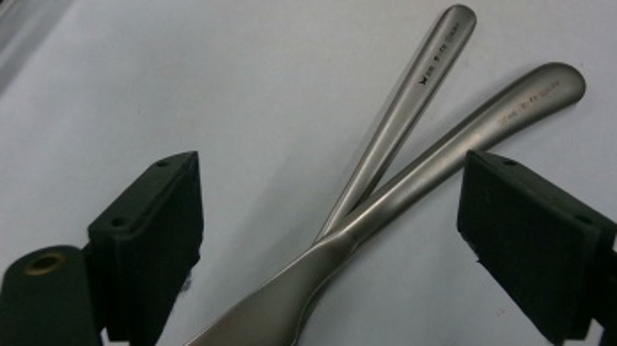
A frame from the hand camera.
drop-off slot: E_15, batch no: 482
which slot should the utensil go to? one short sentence It should go to slot E_15.
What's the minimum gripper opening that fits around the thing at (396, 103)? 0.4 inches
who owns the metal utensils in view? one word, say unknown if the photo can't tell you Unknown
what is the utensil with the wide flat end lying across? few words another metal utensil
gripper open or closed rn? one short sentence The gripper is open.
